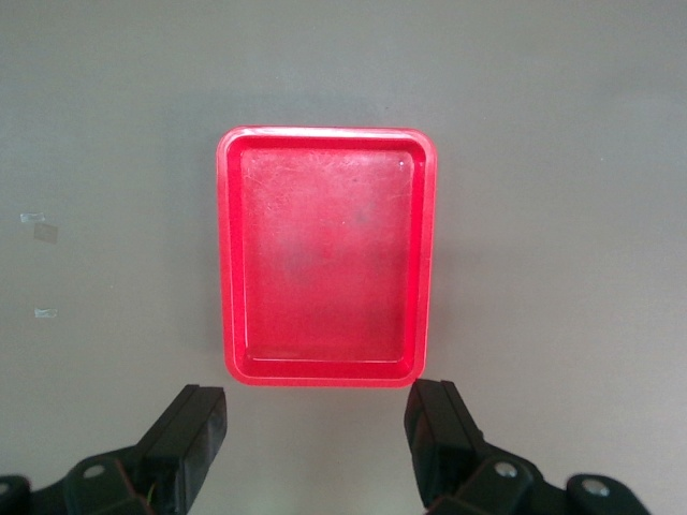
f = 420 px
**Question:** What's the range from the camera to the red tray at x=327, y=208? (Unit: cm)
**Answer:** 53.4 cm

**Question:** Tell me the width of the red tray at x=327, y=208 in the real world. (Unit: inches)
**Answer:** 10.3 in

